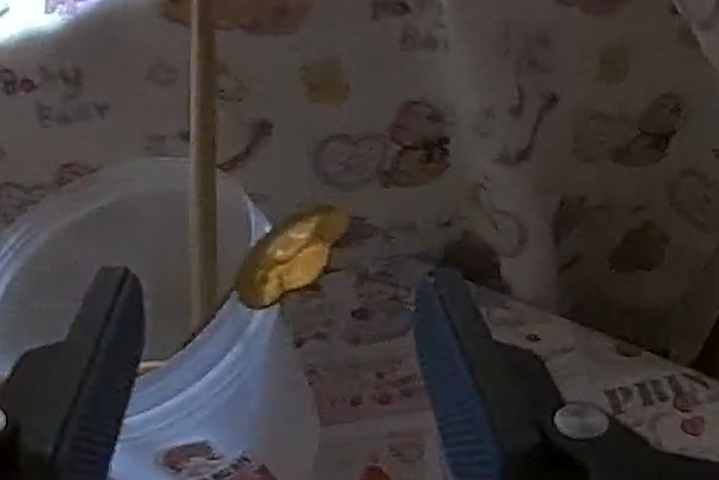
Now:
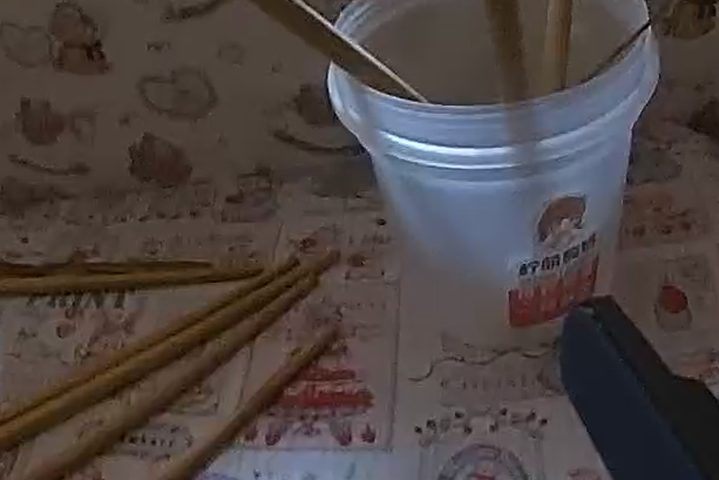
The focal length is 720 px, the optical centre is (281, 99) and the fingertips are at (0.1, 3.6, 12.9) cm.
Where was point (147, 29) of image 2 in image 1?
out of view
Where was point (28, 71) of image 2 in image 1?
out of view
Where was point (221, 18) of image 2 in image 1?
out of view
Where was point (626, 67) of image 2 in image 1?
[218, 329]
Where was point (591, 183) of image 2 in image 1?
[211, 428]
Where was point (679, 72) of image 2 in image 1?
[416, 216]
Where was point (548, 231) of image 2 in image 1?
[180, 466]
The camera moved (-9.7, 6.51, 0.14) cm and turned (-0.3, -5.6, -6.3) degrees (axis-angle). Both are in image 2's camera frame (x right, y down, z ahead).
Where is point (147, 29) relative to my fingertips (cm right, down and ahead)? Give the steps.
Match in image 1: out of view, so can't triangulate
Depth: about 29.4 cm
Right of the camera = (x - centre x) * depth / focal length = (147 - 281) * 29.4 / 720 = -5.5 cm
Down from the camera = (y - centre y) * depth / focal length = (29 - 99) * 29.4 / 720 = -2.9 cm
From the fingertips = (right, down, depth) - fingertips = (-5.5, -2.9, 29.4) - (0.1, 3.6, 12.9) = (-5.6, -6.5, 16.5) cm
Would the fingertips close on that exact spot? no
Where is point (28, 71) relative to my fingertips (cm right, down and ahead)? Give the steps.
Match in image 1: out of view, so can't triangulate
Depth: about 31.5 cm
Right of the camera: about -11.6 cm
Down from the camera: about -1.3 cm
From the fingertips = (right, down, depth) - fingertips = (-11.6, -1.3, 31.5) - (0.1, 3.6, 12.9) = (-11.7, -4.9, 18.6) cm
Would the fingertips close on that exact spot? no
